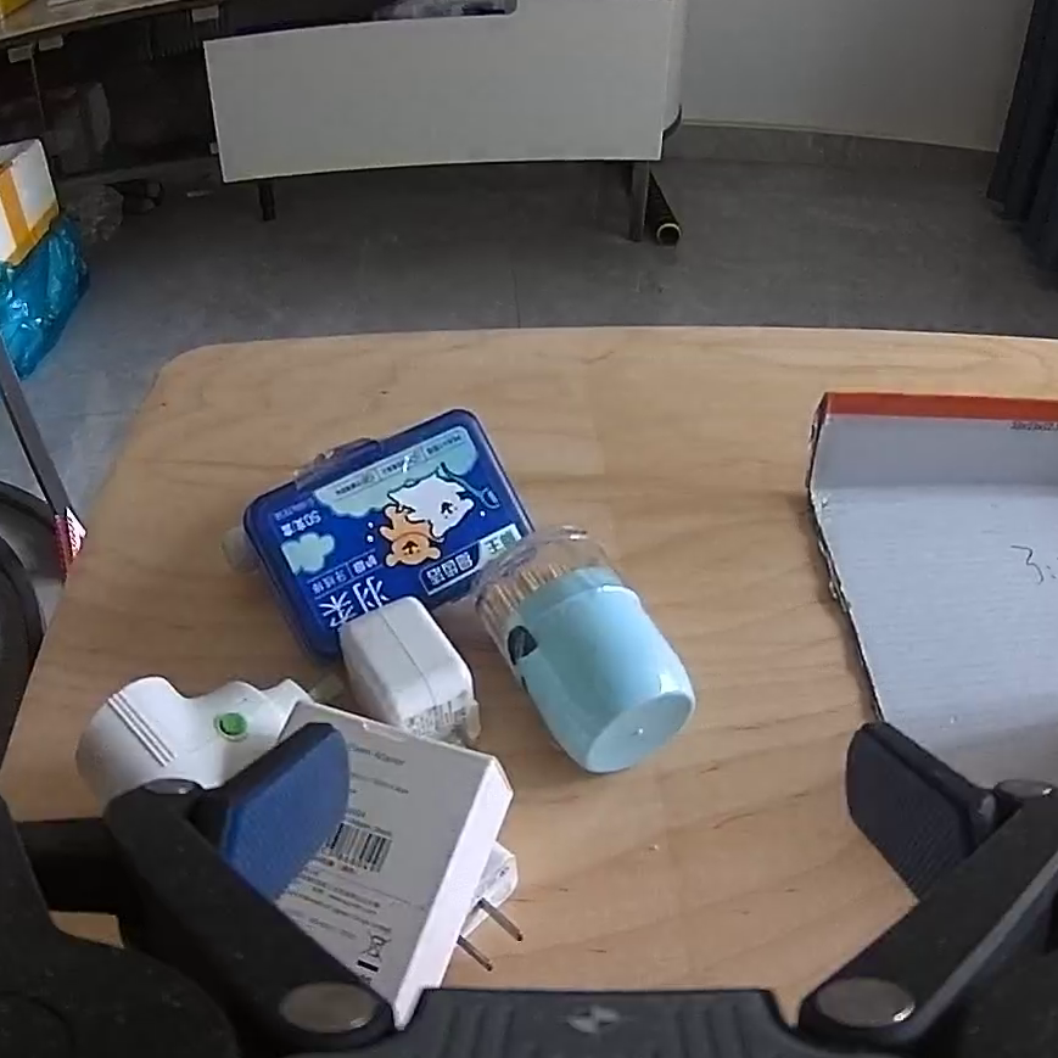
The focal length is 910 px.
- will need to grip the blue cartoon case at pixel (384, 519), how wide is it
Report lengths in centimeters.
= 5.7
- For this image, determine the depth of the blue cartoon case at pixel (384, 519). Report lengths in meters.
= 0.285
